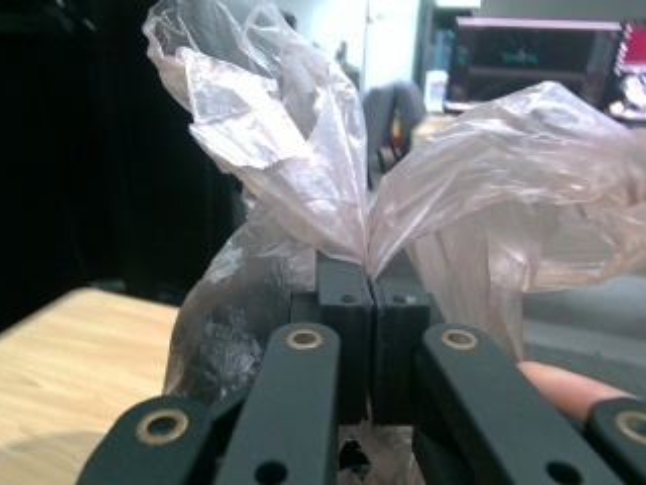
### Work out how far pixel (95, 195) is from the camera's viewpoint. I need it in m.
The camera sees pixel (95, 195) at a depth of 1.439m.

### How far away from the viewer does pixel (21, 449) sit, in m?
The z-distance from the camera to pixel (21, 449) is 0.421m.

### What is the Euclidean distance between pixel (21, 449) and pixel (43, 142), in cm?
The actual distance between pixel (21, 449) and pixel (43, 142) is close to 111.6cm.

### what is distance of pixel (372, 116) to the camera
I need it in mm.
From the lens, pixel (372, 116) is about 3444mm away.

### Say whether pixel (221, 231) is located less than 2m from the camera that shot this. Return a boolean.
True

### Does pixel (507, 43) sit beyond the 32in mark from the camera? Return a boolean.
True

